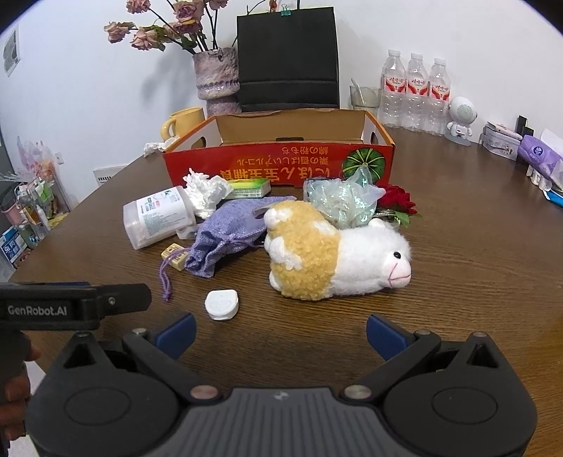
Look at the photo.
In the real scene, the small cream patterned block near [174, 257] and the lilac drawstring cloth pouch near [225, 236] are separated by 6.6 cm, point to point.
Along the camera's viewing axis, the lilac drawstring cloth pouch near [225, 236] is 23.7 cm out.
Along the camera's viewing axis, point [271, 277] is 21.3 cm out.
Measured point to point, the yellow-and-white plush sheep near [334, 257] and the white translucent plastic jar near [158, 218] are 20.3 cm apart.
